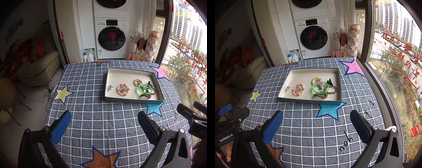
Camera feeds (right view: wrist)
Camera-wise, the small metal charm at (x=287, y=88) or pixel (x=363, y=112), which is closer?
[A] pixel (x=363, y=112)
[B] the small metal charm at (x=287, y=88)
[A] pixel (x=363, y=112)
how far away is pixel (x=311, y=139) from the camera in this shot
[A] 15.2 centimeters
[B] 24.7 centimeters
[B] 24.7 centimeters
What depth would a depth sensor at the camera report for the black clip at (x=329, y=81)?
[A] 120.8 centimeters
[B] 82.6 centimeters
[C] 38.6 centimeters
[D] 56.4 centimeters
[C] 38.6 centimeters
